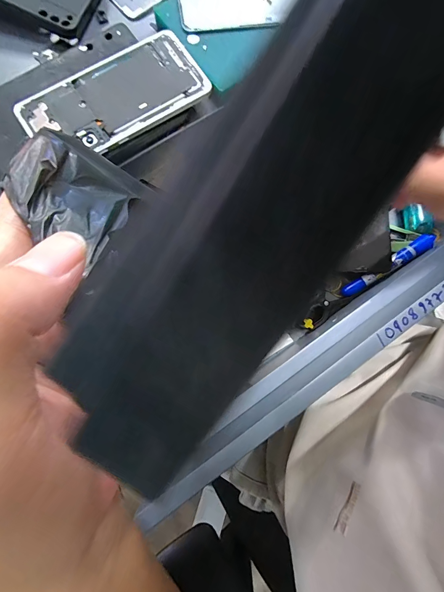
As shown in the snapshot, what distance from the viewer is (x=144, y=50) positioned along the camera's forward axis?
0.259 metres

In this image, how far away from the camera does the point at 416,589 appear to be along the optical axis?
141 mm

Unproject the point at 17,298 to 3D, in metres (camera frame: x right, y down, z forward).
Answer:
(-0.049, 0.001, 0.070)

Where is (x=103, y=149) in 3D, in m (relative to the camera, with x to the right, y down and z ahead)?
(-0.098, -0.121, 0.244)

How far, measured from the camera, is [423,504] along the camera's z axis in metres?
0.173

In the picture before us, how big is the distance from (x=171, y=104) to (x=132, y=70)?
1.78 inches

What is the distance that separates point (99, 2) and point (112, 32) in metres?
0.061

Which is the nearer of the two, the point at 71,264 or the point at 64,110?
the point at 71,264

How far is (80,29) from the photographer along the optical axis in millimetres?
281

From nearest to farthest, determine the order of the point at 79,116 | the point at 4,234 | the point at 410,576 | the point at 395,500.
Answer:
the point at 4,234
the point at 410,576
the point at 395,500
the point at 79,116

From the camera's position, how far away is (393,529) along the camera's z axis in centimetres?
16.7

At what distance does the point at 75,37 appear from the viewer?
0.279 meters

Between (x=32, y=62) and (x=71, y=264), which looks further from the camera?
(x=32, y=62)

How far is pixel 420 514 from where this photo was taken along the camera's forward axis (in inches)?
6.68

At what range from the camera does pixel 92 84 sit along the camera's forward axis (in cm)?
25.0

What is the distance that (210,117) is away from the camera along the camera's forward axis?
0.928ft

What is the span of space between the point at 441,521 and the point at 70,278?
0.739ft

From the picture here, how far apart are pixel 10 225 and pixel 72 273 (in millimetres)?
66

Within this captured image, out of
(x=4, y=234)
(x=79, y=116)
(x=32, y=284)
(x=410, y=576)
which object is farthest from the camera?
(x=79, y=116)

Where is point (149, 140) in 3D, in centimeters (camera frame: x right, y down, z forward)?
(-6.4, -13.7, 26.0)

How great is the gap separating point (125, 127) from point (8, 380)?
24.2 centimetres

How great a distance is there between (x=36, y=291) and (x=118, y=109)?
235mm

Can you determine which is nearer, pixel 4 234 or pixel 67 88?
pixel 4 234
